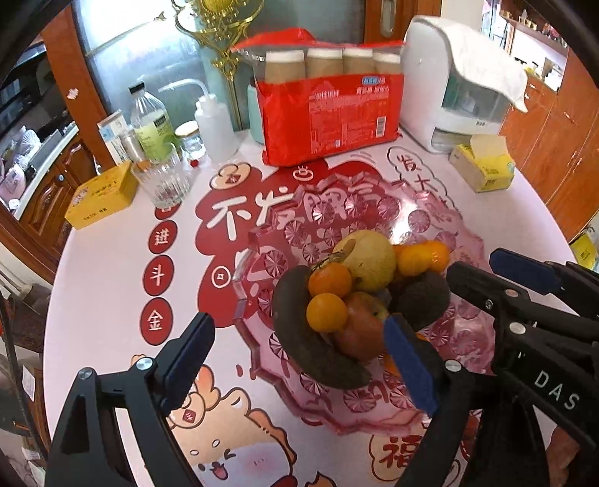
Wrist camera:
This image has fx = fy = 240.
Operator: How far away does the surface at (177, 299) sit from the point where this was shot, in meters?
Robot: 0.266m.
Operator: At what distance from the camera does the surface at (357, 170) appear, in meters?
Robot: 0.388m.
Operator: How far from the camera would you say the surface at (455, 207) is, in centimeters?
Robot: 33.9cm.
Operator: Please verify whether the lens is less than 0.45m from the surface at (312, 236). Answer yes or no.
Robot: Yes.
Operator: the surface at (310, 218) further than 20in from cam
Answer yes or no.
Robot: No.
